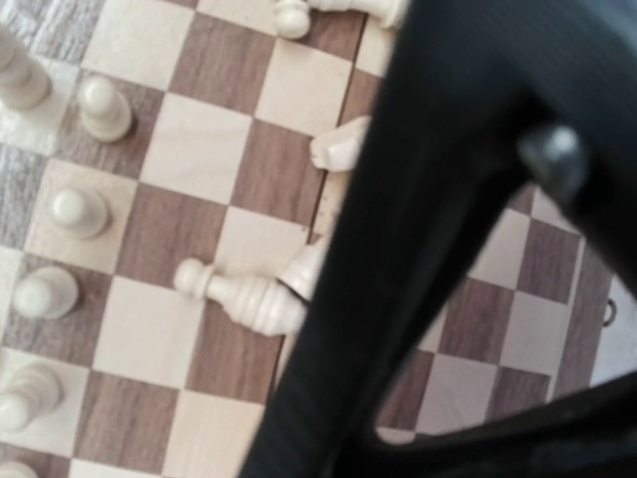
From this vantage point, how far off is the surface at (x=119, y=246)? Tell me briefly.
I'd estimate 154 millimeters.
From this vantage point, how far off is the surface at (x=457, y=376)? Tell me briefly.
I'd estimate 186 millimeters.
From this vantage point, how far off is the surface at (x=571, y=242)? Tell me briefly.
I'd estimate 204 millimeters.
From this vantage point, how far off is the surface at (x=56, y=150)? Tell me briefly.
I'd estimate 149 millimeters.
From this vantage point, how far off is the surface at (x=499, y=272)? Tell me briefly.
I'd estimate 192 millimeters.
From this vantage point, how far off is the surface at (x=232, y=397)? Tell me briefly.
I'd estimate 162 millimeters.
Depth to the surface at (x=149, y=334), please. Tell me briefly.
Roughly 155 millimeters.
